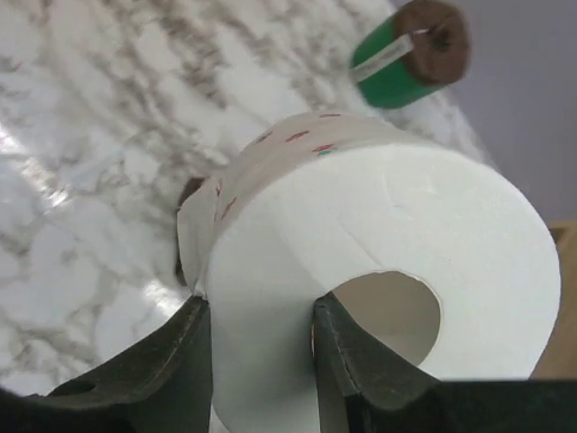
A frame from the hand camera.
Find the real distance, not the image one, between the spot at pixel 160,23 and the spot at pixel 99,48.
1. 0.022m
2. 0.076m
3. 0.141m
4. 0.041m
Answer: 2. 0.076m
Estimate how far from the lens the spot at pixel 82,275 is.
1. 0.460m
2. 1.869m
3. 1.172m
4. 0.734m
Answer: 1. 0.460m
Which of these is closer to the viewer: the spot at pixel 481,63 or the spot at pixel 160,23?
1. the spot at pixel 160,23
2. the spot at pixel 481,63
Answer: 1. the spot at pixel 160,23
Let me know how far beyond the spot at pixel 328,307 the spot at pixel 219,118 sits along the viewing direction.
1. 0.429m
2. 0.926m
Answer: 1. 0.429m
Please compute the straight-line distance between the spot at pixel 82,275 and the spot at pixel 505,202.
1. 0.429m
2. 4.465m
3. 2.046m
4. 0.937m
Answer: 1. 0.429m
